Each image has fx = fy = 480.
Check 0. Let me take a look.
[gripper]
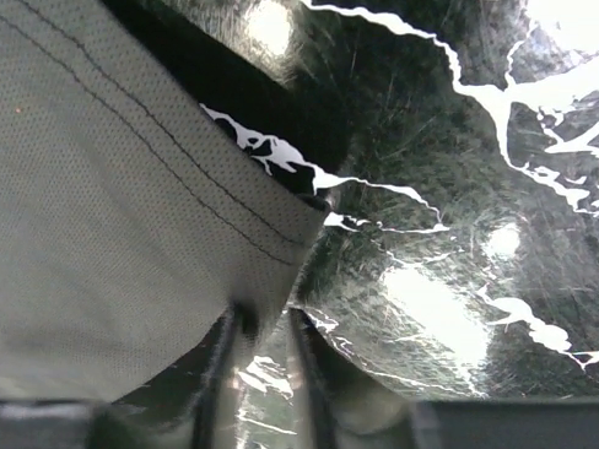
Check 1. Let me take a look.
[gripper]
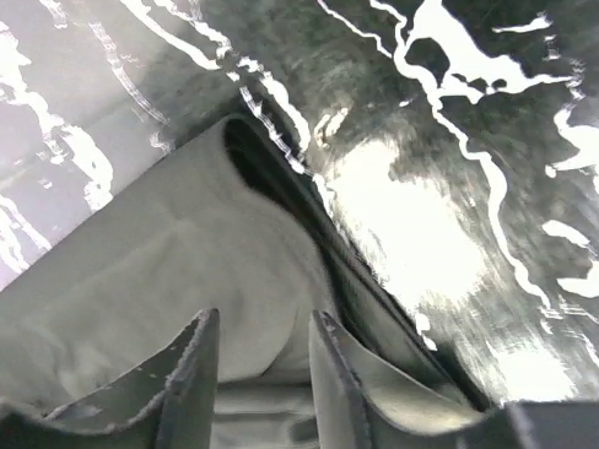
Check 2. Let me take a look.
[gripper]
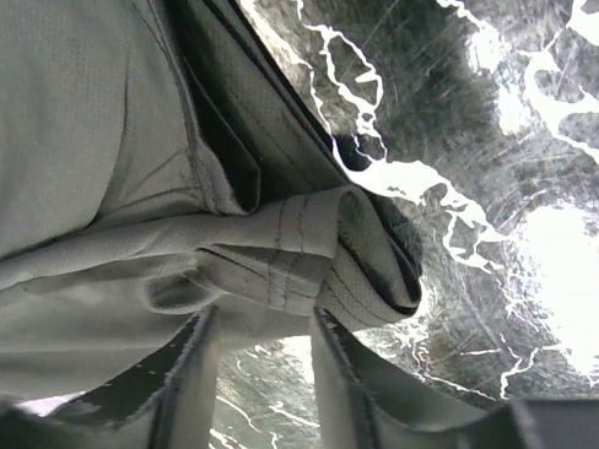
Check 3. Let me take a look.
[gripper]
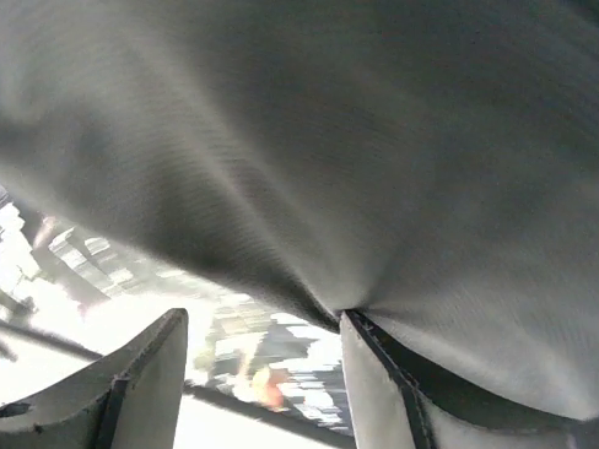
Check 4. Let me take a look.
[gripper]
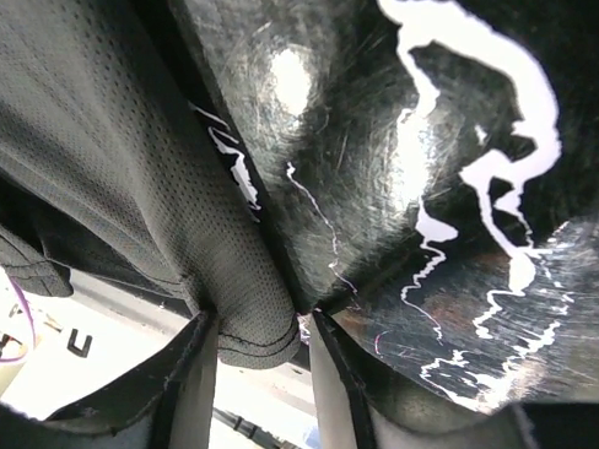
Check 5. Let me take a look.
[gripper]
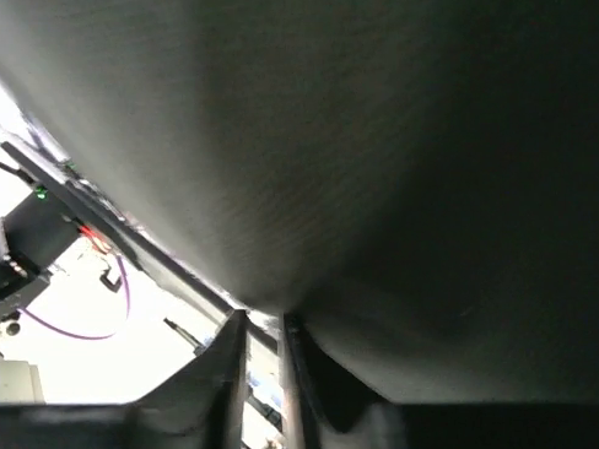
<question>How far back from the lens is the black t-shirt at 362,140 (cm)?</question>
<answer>7.6</answer>
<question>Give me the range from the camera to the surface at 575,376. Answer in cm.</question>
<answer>8.4</answer>
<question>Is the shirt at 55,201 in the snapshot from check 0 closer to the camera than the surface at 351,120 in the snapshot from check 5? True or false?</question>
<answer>False</answer>
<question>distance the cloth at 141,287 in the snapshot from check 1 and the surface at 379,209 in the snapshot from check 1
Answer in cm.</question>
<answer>15.1</answer>
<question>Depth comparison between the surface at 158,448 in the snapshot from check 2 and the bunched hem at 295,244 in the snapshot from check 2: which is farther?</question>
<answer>bunched hem at 295,244 in the snapshot from check 2</answer>
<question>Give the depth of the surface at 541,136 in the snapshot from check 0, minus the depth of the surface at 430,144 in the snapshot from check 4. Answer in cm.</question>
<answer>2.6</answer>
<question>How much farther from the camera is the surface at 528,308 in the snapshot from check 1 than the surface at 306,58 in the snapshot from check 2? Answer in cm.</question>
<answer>4.0</answer>
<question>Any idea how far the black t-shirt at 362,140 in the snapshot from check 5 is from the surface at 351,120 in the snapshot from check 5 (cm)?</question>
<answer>0.4</answer>
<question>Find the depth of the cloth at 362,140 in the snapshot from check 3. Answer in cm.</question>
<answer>9.8</answer>
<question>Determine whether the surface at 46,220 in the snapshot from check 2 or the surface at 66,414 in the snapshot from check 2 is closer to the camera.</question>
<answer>surface at 66,414 in the snapshot from check 2</answer>
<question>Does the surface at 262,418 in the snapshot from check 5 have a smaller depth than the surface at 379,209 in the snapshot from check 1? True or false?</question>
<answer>False</answer>
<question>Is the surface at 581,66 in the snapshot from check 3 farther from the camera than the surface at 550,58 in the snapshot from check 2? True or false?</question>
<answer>False</answer>
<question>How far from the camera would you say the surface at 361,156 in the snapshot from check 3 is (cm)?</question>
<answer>10.1</answer>
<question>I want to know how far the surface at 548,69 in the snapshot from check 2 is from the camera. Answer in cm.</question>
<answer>12.4</answer>
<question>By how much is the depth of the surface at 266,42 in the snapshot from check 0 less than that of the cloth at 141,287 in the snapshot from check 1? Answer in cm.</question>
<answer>16.9</answer>
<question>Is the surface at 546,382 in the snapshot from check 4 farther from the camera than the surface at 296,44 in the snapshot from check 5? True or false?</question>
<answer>True</answer>
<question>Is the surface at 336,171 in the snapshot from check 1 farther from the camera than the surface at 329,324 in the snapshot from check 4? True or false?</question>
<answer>True</answer>
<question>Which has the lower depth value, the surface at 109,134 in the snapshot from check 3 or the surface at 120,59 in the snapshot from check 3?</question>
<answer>surface at 120,59 in the snapshot from check 3</answer>
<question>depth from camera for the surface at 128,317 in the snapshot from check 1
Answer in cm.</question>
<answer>28.5</answer>
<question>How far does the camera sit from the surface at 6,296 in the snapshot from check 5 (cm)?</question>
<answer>40.6</answer>
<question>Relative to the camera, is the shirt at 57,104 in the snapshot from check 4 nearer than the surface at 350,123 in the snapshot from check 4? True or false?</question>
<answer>False</answer>
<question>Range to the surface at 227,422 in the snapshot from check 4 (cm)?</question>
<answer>91.0</answer>
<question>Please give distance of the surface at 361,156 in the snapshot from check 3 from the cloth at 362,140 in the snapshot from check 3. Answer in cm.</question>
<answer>0.4</answer>
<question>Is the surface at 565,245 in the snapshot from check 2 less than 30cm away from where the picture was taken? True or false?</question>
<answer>True</answer>
